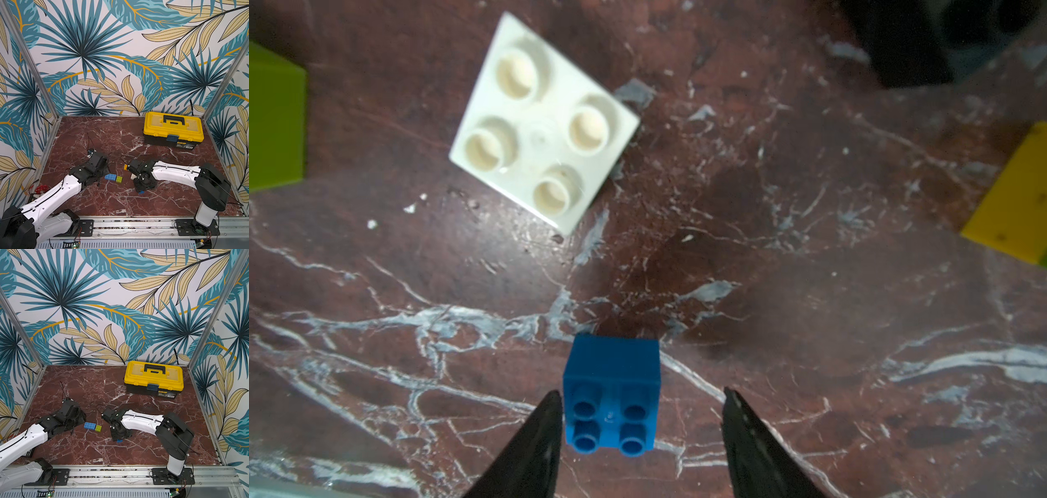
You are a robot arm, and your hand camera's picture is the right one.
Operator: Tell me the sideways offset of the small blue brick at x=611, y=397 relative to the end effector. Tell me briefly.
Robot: Probably 10 mm left.
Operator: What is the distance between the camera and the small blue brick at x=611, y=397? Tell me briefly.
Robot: Its depth is about 92 mm.
